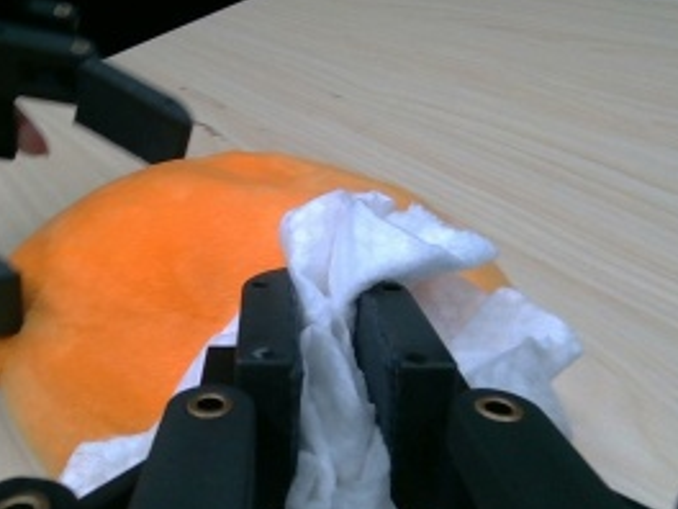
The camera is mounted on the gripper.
The z-distance from the camera to the spot at [530, 494] is 0.055 m.
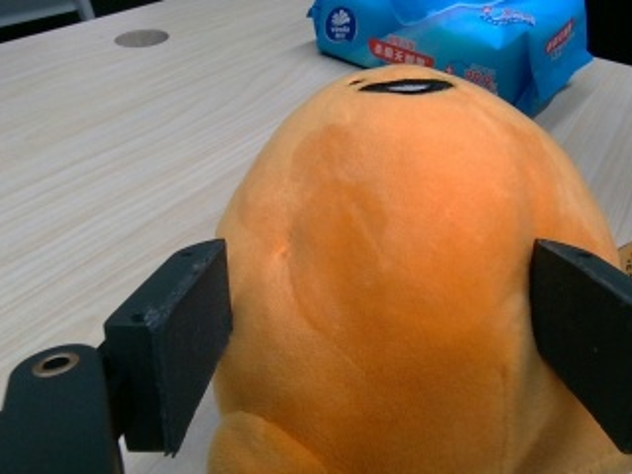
The z-distance from the camera to the spot at [563, 83] is 0.352 m.
